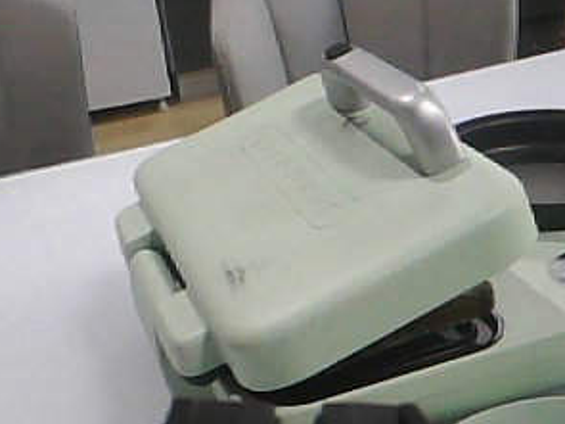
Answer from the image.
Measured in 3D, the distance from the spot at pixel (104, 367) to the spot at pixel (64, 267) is 15 centimetres.
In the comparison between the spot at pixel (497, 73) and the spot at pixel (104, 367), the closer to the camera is the spot at pixel (104, 367).
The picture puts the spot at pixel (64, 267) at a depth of 72 centimetres.
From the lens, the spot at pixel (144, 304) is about 53 centimetres away.
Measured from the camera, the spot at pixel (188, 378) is 46 centimetres away.
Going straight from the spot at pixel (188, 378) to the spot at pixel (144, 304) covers 8 centimetres.
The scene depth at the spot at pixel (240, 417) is 11 centimetres.
